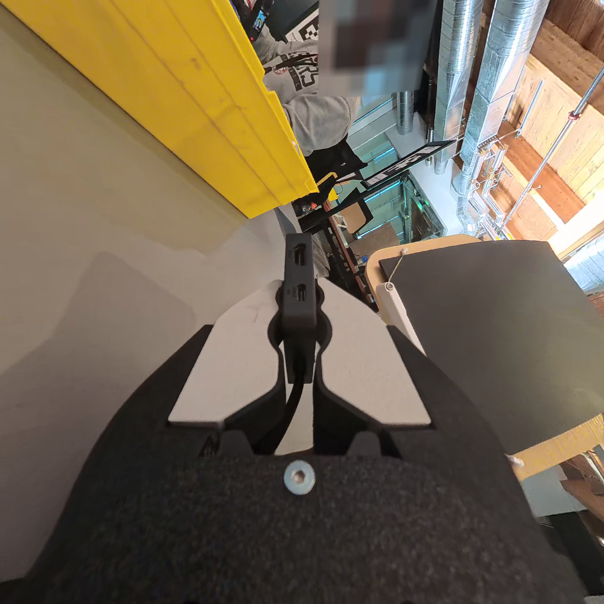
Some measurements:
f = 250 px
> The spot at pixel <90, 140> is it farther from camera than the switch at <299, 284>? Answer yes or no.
yes
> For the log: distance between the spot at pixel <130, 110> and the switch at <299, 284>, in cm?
It's about 22.0 cm.
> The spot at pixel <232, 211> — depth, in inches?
Roughly 12.4 in.
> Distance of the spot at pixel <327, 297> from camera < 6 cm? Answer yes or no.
no
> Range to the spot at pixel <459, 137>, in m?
The camera is 4.415 m from the spot at pixel <459, 137>.
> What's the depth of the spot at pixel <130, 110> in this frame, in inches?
The camera is 7.9 in from the spot at pixel <130, 110>.
